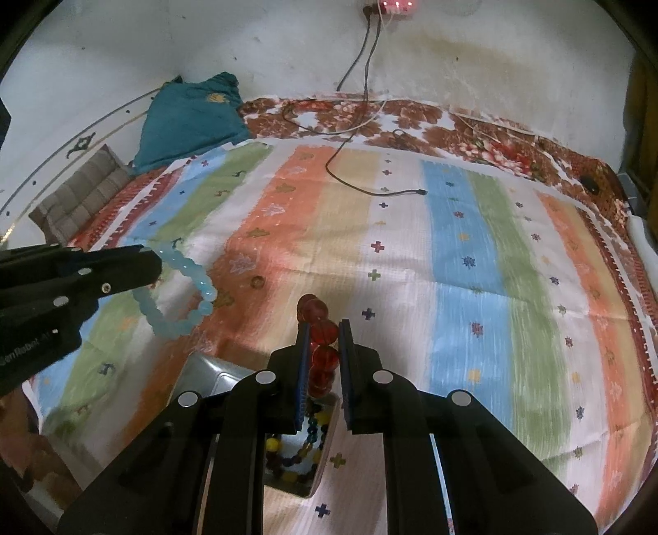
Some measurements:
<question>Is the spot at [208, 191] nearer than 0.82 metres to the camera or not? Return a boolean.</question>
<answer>true</answer>
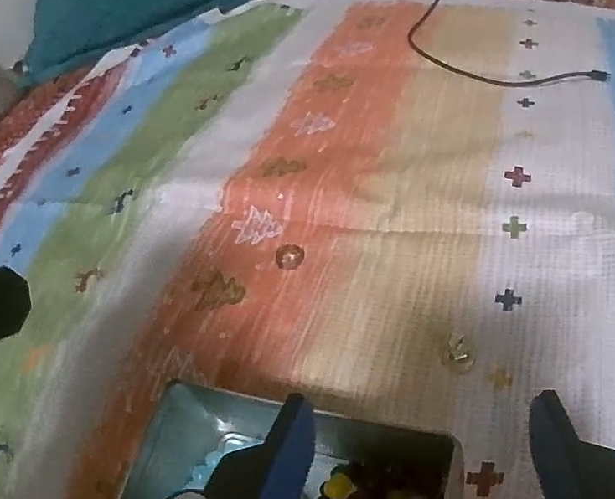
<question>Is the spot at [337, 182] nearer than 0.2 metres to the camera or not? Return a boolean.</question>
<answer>false</answer>
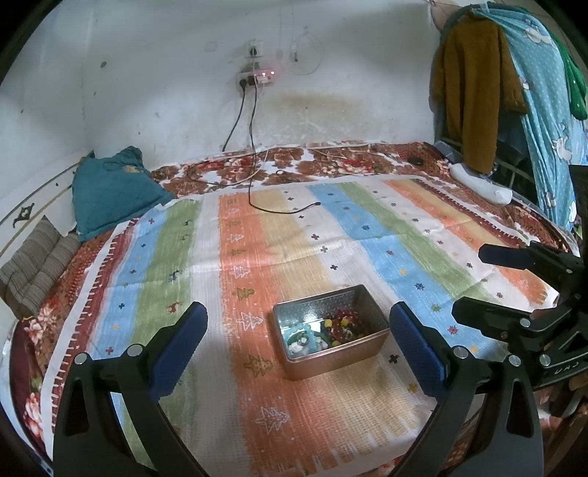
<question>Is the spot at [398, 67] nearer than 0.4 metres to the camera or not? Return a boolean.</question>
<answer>false</answer>
